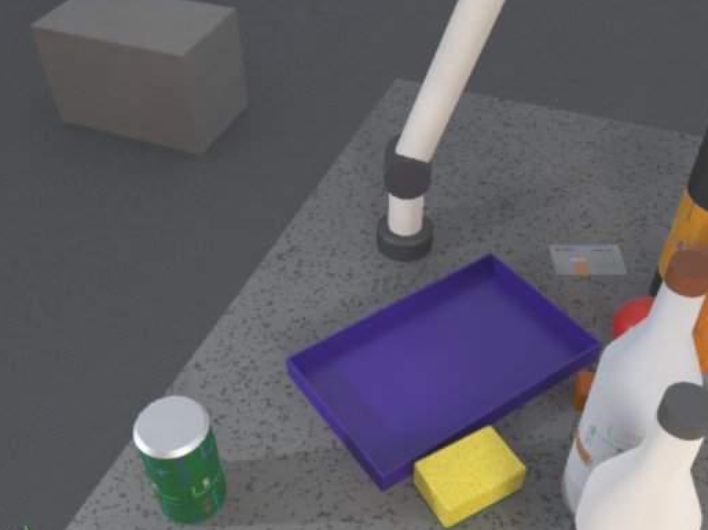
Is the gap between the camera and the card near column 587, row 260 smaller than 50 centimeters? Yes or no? no
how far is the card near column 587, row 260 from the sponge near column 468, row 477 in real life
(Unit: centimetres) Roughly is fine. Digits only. 38
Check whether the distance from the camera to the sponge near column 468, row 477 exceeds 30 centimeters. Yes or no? yes
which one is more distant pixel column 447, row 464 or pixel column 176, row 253 pixel column 176, row 253
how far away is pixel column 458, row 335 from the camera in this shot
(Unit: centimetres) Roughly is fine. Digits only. 89
